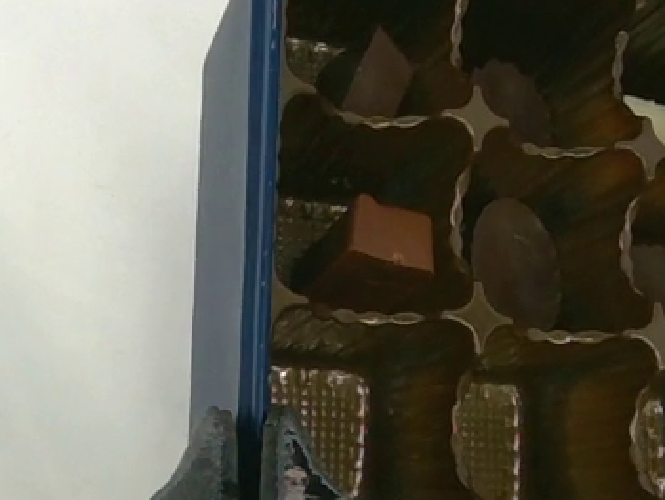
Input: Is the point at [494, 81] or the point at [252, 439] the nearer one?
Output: the point at [252, 439]
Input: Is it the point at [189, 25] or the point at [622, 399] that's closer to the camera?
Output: the point at [622, 399]
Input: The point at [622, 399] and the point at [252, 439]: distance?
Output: 0.101 m
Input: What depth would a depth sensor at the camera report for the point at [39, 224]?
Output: 0.313 m
